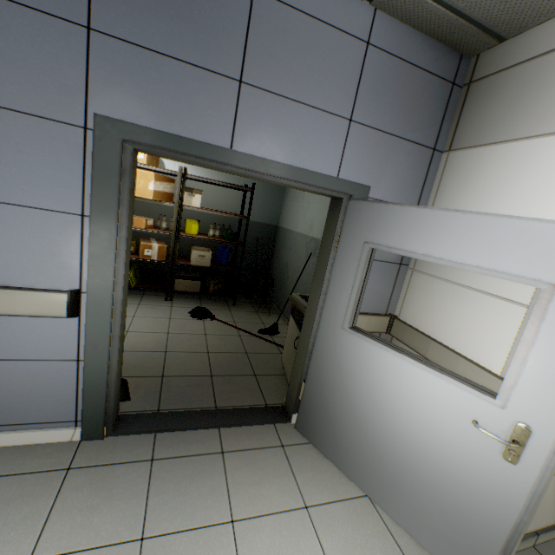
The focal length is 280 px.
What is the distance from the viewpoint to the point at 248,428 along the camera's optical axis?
2.43 meters

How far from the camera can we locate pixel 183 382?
286 cm

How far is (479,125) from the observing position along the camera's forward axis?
2047 millimetres

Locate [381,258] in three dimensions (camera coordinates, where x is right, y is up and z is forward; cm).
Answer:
(91, 16, 243)

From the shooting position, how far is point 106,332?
6.13 ft

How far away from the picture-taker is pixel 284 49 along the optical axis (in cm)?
176

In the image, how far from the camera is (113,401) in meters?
2.03

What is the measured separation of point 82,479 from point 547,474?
2614 millimetres

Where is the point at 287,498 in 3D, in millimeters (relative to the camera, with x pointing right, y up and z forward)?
(68, -1511, 1899)

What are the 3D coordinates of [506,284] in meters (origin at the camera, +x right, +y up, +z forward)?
(1.46, -0.04, 1.77)

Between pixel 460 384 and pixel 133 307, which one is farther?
pixel 133 307

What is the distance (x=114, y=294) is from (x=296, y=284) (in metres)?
2.88

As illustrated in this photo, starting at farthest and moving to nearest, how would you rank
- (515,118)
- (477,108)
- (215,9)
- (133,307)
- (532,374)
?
(133,307) > (477,108) > (515,118) > (215,9) > (532,374)

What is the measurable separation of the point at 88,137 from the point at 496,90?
271 centimetres

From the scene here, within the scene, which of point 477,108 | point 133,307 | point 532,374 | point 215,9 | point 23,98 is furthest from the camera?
point 133,307

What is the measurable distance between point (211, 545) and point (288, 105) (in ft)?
8.89

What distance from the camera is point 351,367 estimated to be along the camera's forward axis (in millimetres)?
2070

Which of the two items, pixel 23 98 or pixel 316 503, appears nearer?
pixel 23 98

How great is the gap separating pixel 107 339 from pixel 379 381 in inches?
74.0

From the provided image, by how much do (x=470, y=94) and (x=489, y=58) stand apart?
0.23m

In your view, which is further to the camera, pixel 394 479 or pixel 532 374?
pixel 394 479

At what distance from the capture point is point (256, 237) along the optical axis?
587cm

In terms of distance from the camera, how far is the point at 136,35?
5.00 ft
